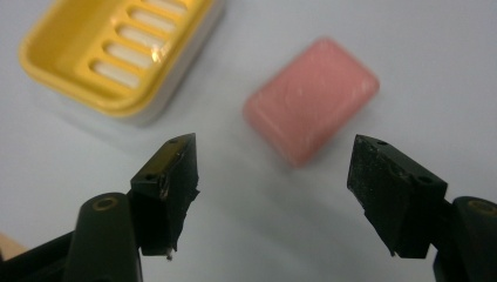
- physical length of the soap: 0.08 m
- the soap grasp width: 0.05 m
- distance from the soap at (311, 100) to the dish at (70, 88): 0.14 m
